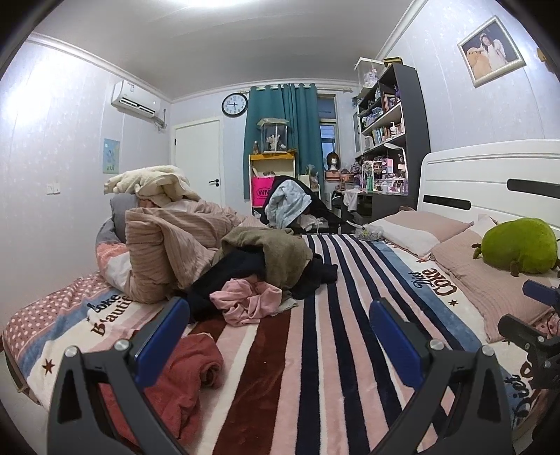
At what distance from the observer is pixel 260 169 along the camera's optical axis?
2.942m

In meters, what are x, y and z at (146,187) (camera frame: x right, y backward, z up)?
(-0.644, -0.882, 0.243)

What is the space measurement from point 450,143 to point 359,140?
5.379 feet

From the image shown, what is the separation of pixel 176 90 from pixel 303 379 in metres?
3.917

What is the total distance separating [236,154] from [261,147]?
1.463 feet

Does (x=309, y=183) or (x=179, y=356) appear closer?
(x=179, y=356)

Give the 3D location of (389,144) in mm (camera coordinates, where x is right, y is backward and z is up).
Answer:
(1026, -1675, 862)

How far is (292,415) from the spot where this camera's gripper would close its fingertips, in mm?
257

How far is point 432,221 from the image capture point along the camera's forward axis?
102.1 cm

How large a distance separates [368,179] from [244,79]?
2581 mm

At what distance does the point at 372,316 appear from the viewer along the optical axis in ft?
0.350

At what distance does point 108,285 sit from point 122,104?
97.54 inches

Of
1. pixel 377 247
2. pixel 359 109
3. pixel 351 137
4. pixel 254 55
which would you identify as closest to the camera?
pixel 377 247

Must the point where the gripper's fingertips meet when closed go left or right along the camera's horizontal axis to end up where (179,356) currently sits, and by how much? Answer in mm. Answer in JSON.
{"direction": "left", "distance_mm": 162}

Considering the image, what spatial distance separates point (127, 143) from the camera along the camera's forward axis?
6.795 feet

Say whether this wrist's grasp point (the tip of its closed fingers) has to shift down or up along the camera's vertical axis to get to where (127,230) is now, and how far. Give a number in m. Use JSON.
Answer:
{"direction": "up", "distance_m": 0.052}

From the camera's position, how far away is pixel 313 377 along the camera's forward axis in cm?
32.0

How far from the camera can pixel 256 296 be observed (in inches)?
21.05

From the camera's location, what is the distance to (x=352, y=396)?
0.866 feet

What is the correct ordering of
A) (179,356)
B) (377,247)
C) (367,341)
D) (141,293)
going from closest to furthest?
(179,356) → (367,341) → (141,293) → (377,247)

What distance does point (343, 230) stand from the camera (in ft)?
6.739

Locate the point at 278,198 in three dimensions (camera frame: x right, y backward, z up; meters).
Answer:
(-0.003, -1.957, 0.356)

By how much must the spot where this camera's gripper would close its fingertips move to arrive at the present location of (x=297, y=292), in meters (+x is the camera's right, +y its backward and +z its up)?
(0.056, -0.513, -0.136)

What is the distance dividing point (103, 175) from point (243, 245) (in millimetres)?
2297

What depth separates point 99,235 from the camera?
2.396ft

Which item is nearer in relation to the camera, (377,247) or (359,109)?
(377,247)
